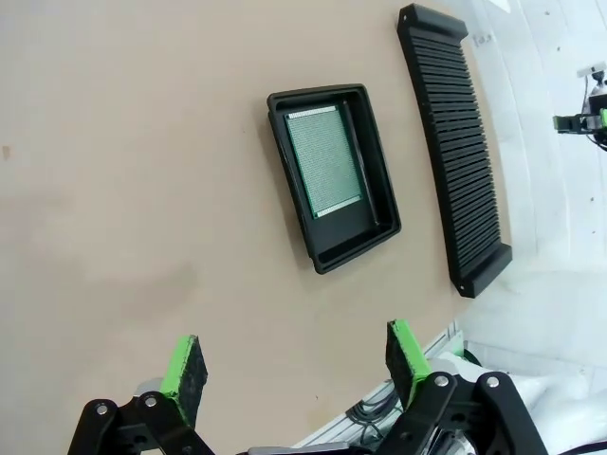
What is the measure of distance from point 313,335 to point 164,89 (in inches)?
11.92

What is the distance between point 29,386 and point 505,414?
338 mm

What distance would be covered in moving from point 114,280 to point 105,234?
0.130 ft

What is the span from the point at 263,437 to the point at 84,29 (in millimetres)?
464

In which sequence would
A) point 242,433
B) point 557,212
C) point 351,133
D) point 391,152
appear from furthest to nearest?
point 557,212, point 391,152, point 351,133, point 242,433

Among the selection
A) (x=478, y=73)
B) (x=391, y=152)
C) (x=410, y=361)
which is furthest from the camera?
(x=478, y=73)

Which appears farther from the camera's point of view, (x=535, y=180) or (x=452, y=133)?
(x=535, y=180)

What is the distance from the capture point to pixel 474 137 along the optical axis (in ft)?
1.796

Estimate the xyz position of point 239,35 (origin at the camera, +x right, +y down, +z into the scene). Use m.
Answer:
(-0.066, -0.208, 0.320)

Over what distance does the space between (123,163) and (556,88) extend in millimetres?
1666

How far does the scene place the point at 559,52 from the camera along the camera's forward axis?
1053 mm

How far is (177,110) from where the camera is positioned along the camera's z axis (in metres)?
0.290

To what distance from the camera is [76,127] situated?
0.239 meters

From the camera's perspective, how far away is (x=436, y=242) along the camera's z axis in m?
0.510

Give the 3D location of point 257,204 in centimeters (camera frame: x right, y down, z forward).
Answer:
(-4.4, -2.7, 33.8)

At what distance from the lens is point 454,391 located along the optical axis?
9.0 cm

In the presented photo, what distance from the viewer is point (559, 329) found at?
1399 millimetres

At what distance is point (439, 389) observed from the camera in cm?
8.8

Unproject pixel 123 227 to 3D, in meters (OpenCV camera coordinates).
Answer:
(-0.152, -0.003, 0.267)

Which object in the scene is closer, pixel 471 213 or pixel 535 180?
pixel 471 213

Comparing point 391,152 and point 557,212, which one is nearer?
point 391,152

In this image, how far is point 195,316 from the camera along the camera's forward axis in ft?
0.997

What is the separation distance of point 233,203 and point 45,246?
180 millimetres
